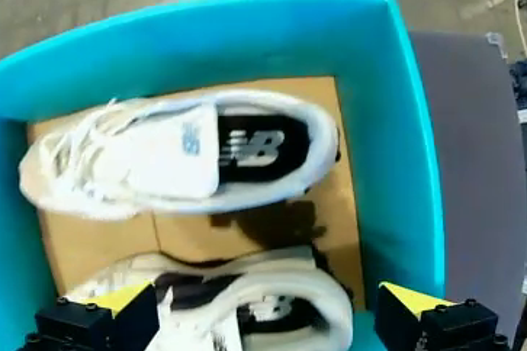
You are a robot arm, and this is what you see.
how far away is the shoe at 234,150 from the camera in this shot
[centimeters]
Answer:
I'd say 24.2 cm.
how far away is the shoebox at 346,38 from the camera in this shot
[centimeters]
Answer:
I'd say 22.7 cm.
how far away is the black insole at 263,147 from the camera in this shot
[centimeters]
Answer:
I'd say 24.2 cm.
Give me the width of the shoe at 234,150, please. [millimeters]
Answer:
It's about 73 mm across.
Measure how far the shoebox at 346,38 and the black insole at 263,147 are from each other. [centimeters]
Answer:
That's roughly 11.4 cm.
